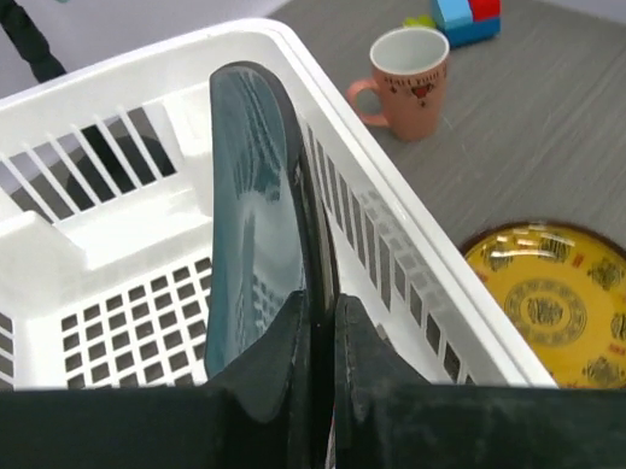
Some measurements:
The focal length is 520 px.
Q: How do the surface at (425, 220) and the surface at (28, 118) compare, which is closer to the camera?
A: the surface at (425, 220)
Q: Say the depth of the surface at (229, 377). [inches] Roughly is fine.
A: 3 inches
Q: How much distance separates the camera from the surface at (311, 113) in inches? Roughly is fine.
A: 14 inches
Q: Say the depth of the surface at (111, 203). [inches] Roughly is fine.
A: 19 inches
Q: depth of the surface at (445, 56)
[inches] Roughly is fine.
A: 17 inches
